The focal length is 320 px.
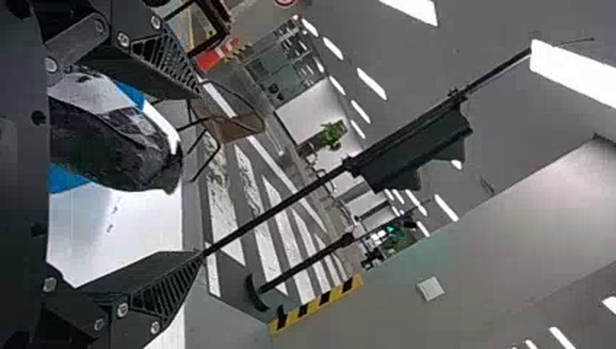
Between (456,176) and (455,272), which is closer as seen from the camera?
(455,272)

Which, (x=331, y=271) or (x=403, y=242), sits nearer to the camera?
(x=331, y=271)

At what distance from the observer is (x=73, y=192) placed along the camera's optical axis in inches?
15.61

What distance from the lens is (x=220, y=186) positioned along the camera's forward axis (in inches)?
121.78

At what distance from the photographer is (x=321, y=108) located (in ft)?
23.167

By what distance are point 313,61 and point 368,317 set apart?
579.3 cm

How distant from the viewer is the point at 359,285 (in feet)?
7.407

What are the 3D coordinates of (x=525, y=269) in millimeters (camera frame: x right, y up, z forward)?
(1259, -574, 1855)

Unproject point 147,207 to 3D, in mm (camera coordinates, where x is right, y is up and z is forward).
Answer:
(-275, -57, 523)

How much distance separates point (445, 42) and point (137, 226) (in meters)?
3.740

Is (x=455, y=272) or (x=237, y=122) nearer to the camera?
(x=455, y=272)

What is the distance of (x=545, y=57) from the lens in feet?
6.784

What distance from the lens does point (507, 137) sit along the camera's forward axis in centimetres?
328.3

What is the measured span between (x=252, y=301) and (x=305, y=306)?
410 millimetres

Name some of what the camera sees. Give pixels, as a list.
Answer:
- packet (119, 143)

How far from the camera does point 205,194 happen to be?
271.0 cm

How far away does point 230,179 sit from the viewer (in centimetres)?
348.4

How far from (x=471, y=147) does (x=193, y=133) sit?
350.3cm
